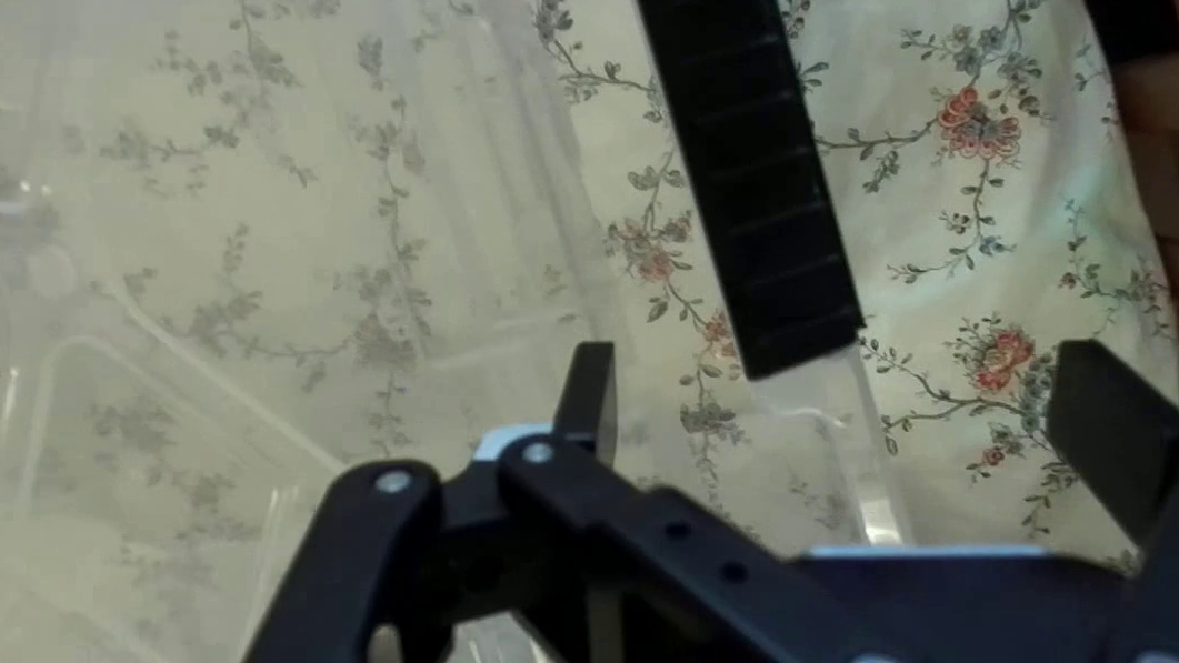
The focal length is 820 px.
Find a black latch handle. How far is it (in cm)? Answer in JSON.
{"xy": [735, 130], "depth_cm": 16.0}
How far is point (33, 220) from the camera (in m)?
0.520
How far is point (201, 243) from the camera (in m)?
0.505
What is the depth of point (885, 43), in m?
0.409
